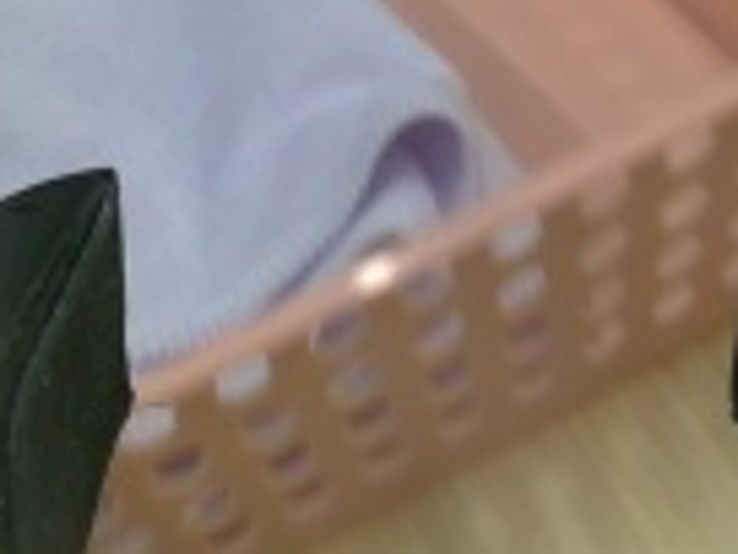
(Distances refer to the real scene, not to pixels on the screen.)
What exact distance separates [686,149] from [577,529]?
0.269 feet

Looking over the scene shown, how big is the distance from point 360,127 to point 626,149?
0.078m

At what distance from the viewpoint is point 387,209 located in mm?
237

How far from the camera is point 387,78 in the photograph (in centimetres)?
24.0

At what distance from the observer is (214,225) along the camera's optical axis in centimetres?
24.4

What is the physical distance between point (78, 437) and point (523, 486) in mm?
156

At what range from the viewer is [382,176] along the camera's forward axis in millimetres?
238

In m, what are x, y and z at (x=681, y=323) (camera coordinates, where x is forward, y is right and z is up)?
(0.225, 0.058, -0.008)

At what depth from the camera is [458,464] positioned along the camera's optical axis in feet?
0.755

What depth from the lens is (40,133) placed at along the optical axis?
265 millimetres

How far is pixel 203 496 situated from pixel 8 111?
0.118 meters

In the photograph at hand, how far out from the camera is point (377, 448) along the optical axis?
209 mm

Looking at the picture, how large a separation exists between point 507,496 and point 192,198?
89 millimetres

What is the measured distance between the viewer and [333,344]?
17.5 centimetres

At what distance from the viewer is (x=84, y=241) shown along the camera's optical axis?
88 millimetres

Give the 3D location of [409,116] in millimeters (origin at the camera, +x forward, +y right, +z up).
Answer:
(234, 8, 32)

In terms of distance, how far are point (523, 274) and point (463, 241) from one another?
19 mm

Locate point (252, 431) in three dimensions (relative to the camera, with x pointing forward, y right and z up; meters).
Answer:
(0.186, -0.018, -0.024)
